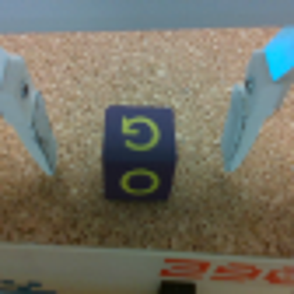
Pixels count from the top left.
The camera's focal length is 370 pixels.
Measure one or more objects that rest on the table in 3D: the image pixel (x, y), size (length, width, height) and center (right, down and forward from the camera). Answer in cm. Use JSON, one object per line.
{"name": "dark purple cube", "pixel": [138, 155], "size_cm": [3.7, 3.4, 3.6], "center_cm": [-0.5, 0.4, 19.1]}

